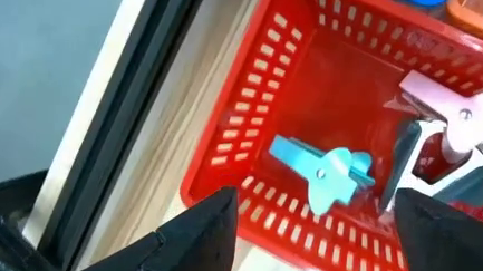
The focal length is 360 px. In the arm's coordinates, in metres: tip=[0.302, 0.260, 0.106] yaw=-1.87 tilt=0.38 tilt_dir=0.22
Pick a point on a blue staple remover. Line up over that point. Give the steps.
Blue staple remover: at (321, 171)
Spot straight below the gripper: (334, 189)
Error right in the picture ≈ -0.006 m
Error up in the picture ≈ 0.007 m
Picture right, in the arm's axes = (cos(yaw), sin(yaw)) = (cos(-1.87), sin(-1.87)) = (-0.295, -0.956)
Picture up, in the arm's axes = (-sin(yaw), cos(yaw)) = (0.956, -0.295)
Move = error right * picture right + error up * picture up = -0.006 * (-0.295, -0.956) + 0.007 * (0.956, -0.295) = (0.008, 0.004) m
Target = tip + move = (0.302, 0.260) + (0.008, 0.004) = (0.310, 0.264) m
Length of the move = sqrt(0.008^2 + 0.004^2) = 0.009 m
Lined up to begin with (within 0.02 m)? 0.009 < 0.02, so yes
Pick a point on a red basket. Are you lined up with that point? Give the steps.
Red basket: at (263, 112)
Spot straight below the gripper: (334, 189)
Error right in the picture ≈ -0.040 m
Error up in the picture ≈ 0.037 m
Picture right, in the arm's axes = (cos(yaw), sin(yaw)) = (cos(-1.87), sin(-1.87)) = (-0.295, -0.956)
Picture up, in the arm's axes = (-sin(yaw), cos(yaw)) = (0.956, -0.295)
Move = error right * picture right + error up * picture up = -0.040 * (-0.295, -0.956) + 0.037 * (0.956, -0.295) = (0.047, 0.027) m
Target = tip + move = (0.302, 0.260) + (0.047, 0.027) = (0.349, 0.287) m
Length of the move = sqrt(0.047^2 + 0.027^2) = 0.054 m
Lined up (within 0.02 m)? 0.054 >= 0.02, so no
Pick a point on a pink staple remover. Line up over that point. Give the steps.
Pink staple remover: at (453, 128)
Spot straight below the gripper: (334, 189)
Error right in the picture ≈ 0.051 m
Error up in the picture ≈ 0.026 m
Picture right, in the arm's axes = (cos(yaw), sin(yaw)) = (cos(-1.87), sin(-1.87)) = (-0.295, -0.956)
Picture up, in the arm's axes = (-sin(yaw), cos(yaw)) = (0.956, -0.295)
Move = error right * picture right + error up * picture up = 0.051 * (-0.295, -0.956) + 0.026 * (0.956, -0.295) = (0.010, -0.056) m
Target = tip + move = (0.302, 0.260) + (0.010, -0.056) = (0.312, 0.204) m
Length of the move = sqrt(0.010^2 + (-0.056)^2) = 0.057 m
Lined up to begin with (within 0.02 m)? 0.057 >= 0.02, so no
